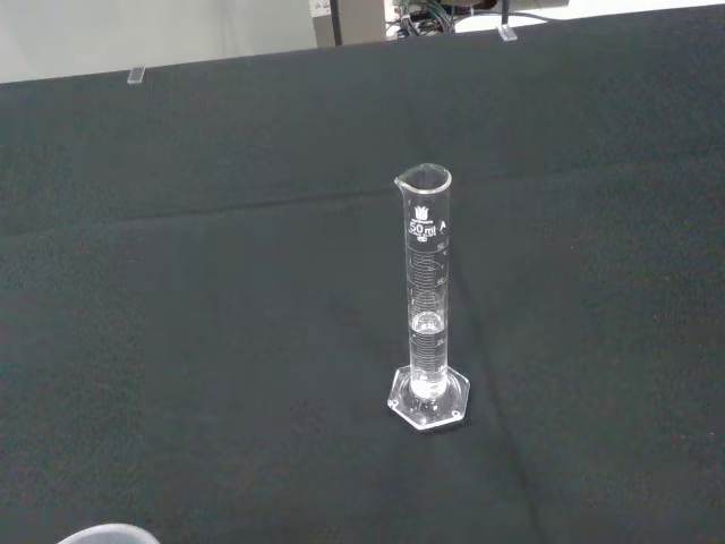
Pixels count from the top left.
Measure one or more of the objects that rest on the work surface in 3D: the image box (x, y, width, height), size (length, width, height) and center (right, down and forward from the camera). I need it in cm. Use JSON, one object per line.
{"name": "clear glass graduated cylinder", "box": [395, 164, 57, 236], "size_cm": [2.6, 2.6, 19.6], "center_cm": [4.1, 2.2, 44.4]}

